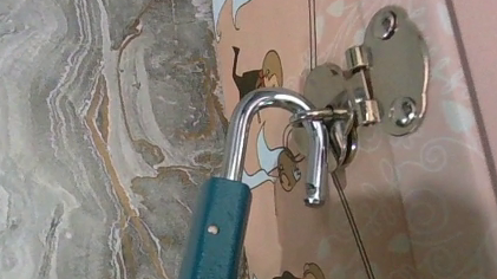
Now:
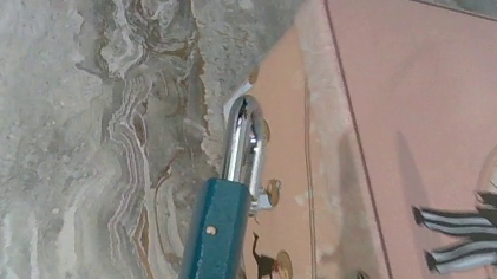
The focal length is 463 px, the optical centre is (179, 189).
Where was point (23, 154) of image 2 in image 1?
out of view
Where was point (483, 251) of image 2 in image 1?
out of view
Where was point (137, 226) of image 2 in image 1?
[91, 102]
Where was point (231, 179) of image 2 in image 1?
moved
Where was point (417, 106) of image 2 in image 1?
out of view
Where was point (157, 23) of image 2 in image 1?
out of view
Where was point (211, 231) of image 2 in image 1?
moved
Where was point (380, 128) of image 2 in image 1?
out of view
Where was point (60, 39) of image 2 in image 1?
out of view
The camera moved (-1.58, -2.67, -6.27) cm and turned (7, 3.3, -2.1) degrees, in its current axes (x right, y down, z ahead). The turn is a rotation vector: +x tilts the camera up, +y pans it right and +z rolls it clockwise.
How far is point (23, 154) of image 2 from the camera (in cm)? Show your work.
In image 1: out of view, so can't triangulate
Depth ~ 19.7 cm
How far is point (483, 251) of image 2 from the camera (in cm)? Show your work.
In image 1: out of view, so can't triangulate
Depth ~ 15.5 cm
